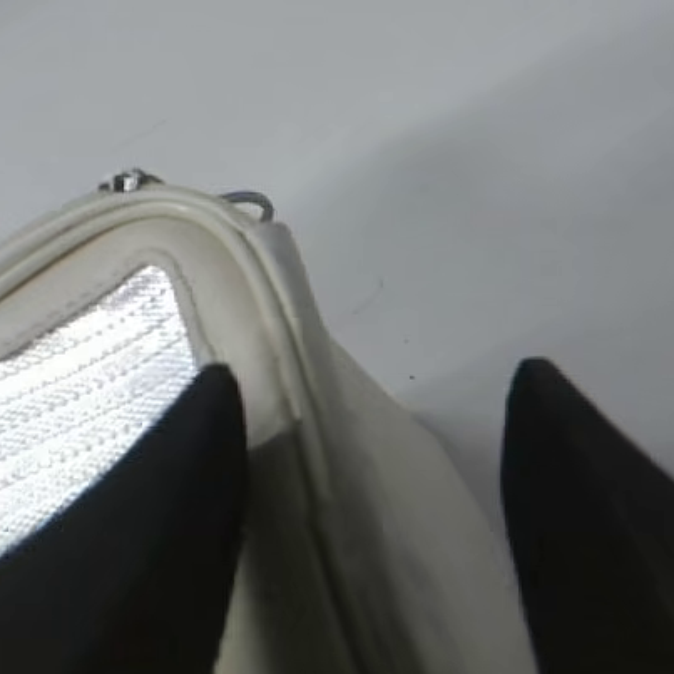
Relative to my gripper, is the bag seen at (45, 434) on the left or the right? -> left
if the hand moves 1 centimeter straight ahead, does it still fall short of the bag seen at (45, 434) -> Yes.
